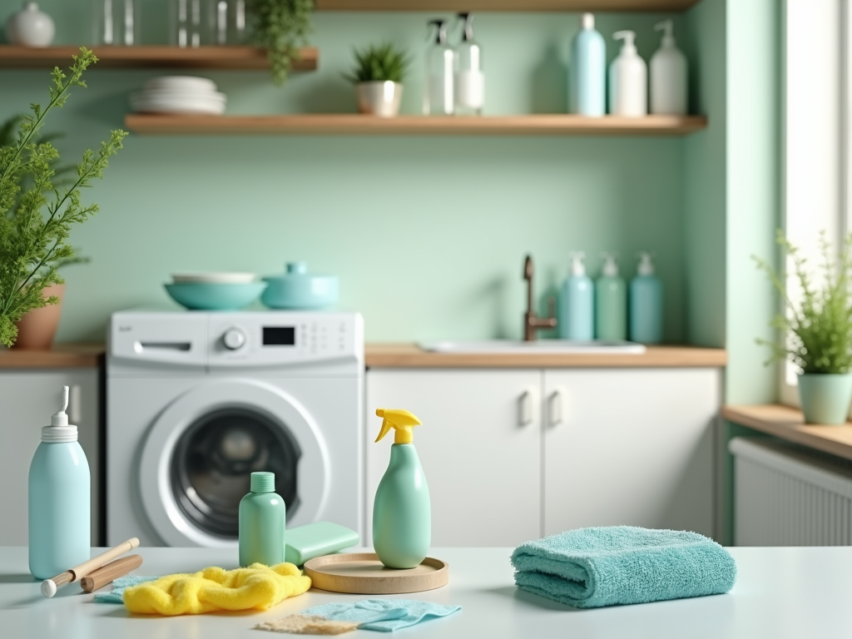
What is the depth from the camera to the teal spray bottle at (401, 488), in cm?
120.4
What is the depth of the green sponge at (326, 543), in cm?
131.8
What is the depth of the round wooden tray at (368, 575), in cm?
116.3
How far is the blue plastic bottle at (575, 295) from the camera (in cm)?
351.0
